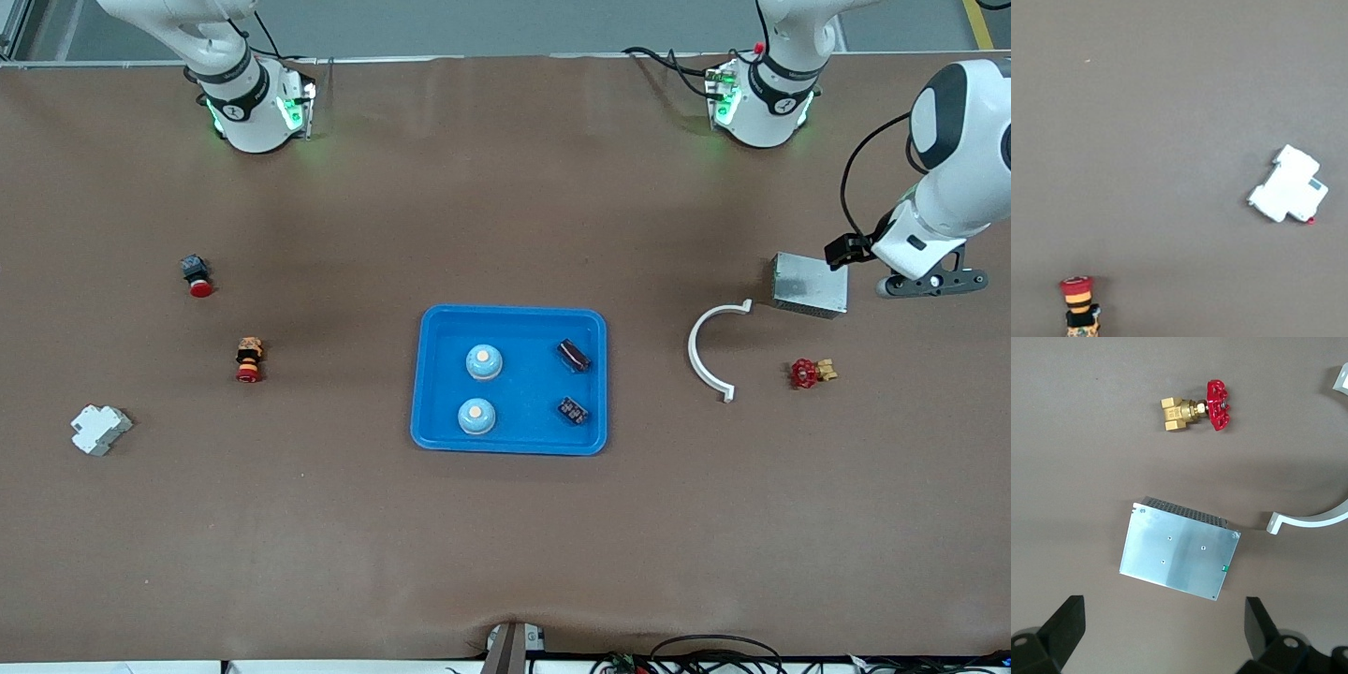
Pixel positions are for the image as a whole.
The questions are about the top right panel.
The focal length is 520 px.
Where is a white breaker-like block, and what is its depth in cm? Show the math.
Pixel: (1288, 182)
Opposite edges: (1272, 221), (1314, 160)
Size in the image = √((1314 - 1272)² + (221 - 160)²) = 74 px
True size ≈ 7.9 cm
Distance = focal length · true size / size in the image = 520 · 7.9 / 74 = 55.5 cm
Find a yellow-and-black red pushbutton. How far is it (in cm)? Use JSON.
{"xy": [1078, 308], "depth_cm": 58.8}
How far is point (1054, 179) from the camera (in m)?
0.606
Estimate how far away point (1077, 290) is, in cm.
58.3
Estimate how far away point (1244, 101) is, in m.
0.591
